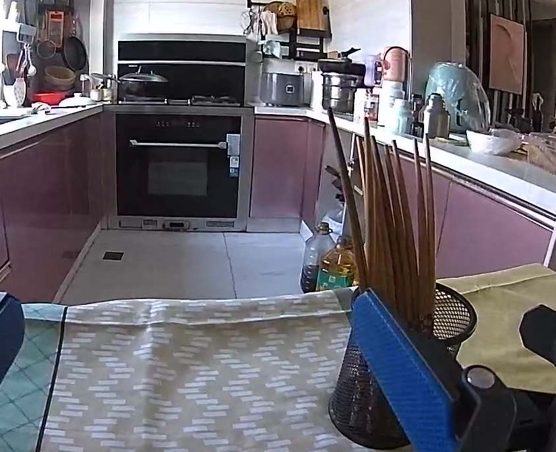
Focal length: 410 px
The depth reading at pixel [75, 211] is 1.8 m.
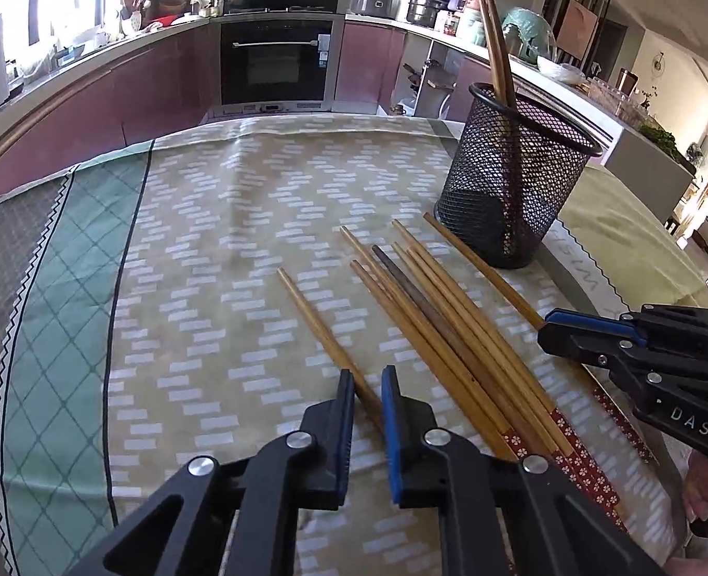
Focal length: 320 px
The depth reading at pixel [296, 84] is 1.9 m.
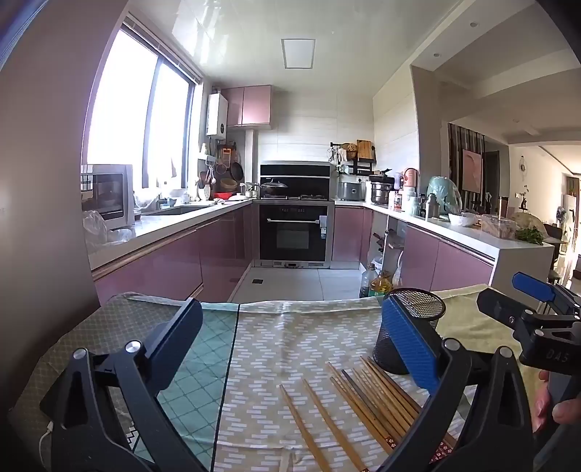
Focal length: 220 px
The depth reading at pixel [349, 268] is 2.6 m.
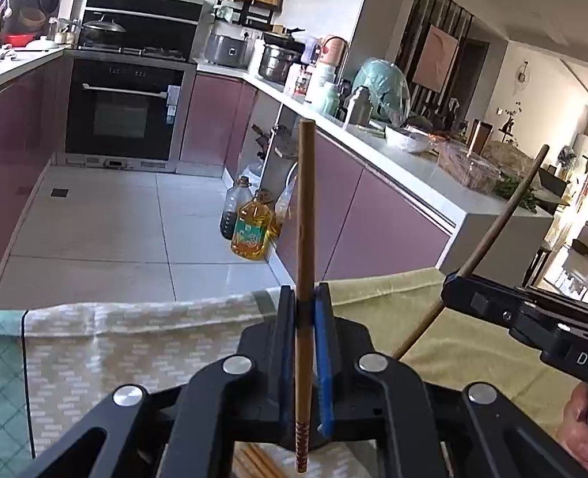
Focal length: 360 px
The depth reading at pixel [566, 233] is 4.3 m.
